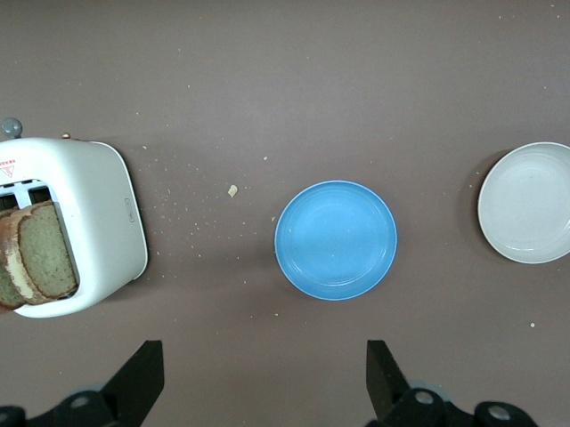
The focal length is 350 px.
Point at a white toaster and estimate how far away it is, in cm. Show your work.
Pixel: (82, 173)
Edges: (60, 139), (85, 307)
Apparent size = √((85 - 60)² + (307 - 139)²) = 170 px
Real size ≈ 21.1 cm
Depth = focal length · real size / apparent size = 350 · 21.1 / 170 = 43.4 cm
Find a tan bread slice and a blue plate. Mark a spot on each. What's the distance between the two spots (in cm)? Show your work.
Tan bread slice: pixel (32, 244), depth ≈ 36.9 cm
Blue plate: pixel (335, 233), depth ≈ 57.4 cm
Gap in the image plane ≈ 35.5 cm
Depth gap = 57.4 - 36.9 = 20.5 cm
Total distance = √(gap in the image plane² + depth gap²) = √(35.5² + 20.5²) = 41.0 cm
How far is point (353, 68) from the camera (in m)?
0.545
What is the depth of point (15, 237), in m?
0.350
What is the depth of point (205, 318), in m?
0.598
